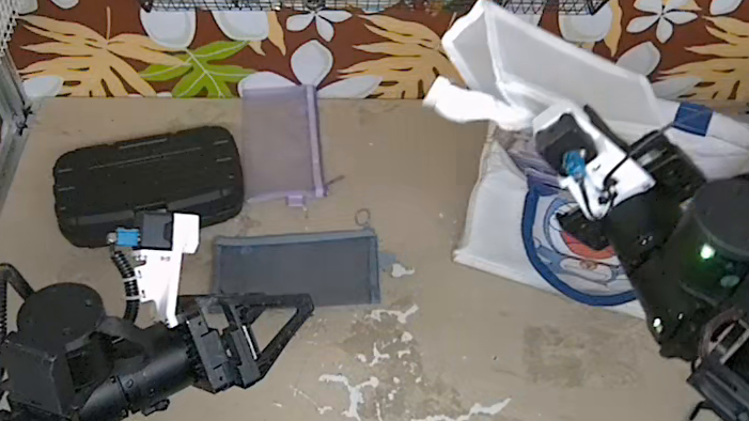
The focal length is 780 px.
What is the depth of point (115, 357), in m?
0.59
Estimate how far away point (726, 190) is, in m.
0.48
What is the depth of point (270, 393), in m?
0.94
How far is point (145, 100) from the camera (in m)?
1.26
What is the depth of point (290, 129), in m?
1.21
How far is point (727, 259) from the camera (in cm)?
45.8
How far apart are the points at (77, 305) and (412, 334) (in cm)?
53.1
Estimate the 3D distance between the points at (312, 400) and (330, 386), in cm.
2.7
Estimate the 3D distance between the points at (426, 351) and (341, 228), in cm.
21.9
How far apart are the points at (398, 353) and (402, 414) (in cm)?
8.0
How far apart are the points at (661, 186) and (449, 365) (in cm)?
45.8
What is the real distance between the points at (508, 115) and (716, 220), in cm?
16.4
